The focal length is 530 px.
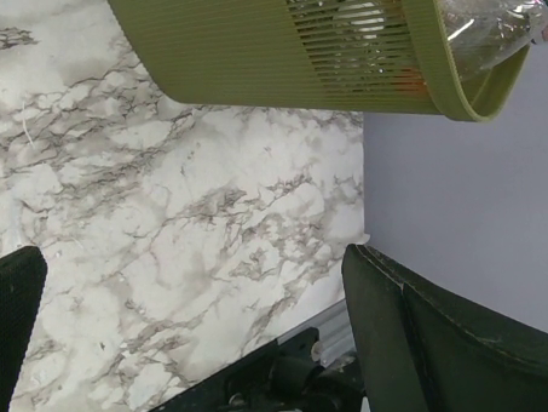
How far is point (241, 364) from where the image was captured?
66.6cm

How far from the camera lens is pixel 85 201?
0.466 metres

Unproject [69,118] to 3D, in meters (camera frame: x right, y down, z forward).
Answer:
(-0.181, -0.077, 0.444)

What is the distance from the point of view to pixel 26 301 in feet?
0.427

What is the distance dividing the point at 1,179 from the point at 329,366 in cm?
56.1

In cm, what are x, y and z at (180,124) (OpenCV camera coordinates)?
(-10.1, -8.7, 55.0)

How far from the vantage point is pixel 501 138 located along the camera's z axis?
790 millimetres

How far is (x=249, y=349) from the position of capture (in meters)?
0.681

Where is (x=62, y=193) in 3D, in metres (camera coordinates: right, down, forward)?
(-0.187, -0.011, 0.445)

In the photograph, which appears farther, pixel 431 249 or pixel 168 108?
pixel 431 249

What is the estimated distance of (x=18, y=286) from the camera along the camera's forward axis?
12.5 centimetres

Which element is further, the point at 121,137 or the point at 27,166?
the point at 121,137

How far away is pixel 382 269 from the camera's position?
4.85 inches

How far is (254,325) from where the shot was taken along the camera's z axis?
68.3cm

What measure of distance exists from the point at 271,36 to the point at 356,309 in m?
0.282

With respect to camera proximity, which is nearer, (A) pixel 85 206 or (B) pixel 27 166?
(B) pixel 27 166

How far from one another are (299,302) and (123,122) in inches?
15.36

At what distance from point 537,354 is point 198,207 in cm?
52.2

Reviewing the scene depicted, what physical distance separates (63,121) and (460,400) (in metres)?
0.426

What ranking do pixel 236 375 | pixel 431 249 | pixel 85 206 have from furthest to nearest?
pixel 431 249
pixel 236 375
pixel 85 206

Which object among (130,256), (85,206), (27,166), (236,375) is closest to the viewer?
(27,166)

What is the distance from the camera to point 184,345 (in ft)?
1.921

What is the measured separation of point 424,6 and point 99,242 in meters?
0.341
